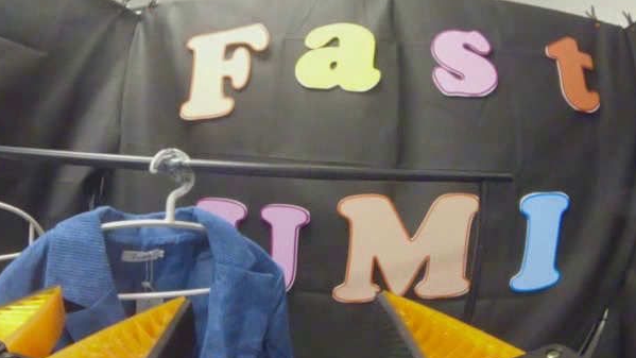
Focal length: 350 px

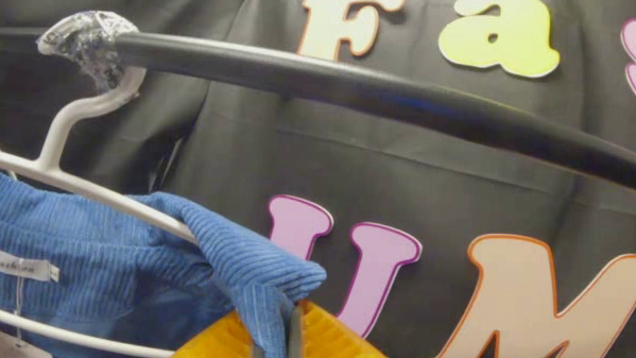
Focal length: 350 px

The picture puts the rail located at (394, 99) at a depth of 9.7 cm.
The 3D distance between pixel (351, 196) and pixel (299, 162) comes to 12.5 cm.
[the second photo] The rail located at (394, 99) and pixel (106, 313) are 17.0 cm apart.
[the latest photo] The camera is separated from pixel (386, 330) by 46.0 cm.
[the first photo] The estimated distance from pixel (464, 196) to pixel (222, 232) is 59.6 cm.
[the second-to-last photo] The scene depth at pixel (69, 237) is 24.6 cm.
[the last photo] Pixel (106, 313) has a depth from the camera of 13.3 cm.
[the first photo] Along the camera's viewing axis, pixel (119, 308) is 26.0 cm out.
